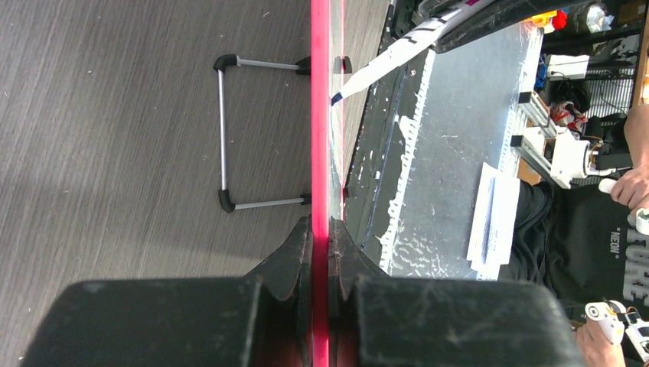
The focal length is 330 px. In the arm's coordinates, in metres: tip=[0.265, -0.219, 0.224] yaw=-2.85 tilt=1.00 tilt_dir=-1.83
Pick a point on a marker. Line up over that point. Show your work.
Marker: pixel (409, 46)
Spot straight below the gripper: (179, 192)
Gap right in the image ≈ 0.032 m
Gap up in the image ≈ 0.079 m
Image right, in the arm's axes = (cos(yaw), sin(yaw)) = (cos(-2.85), sin(-2.85)) = (-0.958, -0.287)
Image up, in the arm's axes = (-sin(yaw), cos(yaw)) = (0.287, -0.958)
Move = gap right × image right + gap up × image up = 0.032 × (-0.958, -0.287) + 0.079 × (0.287, -0.958) = (-0.008, -0.085) m
Goal = tip + move = (0.265, -0.219) + (-0.008, -0.085) = (0.257, -0.304) m
Length of the move = √((-0.008)² + (-0.085)²) = 0.085 m
Lined up before moving (within 0.02 m)? 0.085 ≥ 0.02, so no
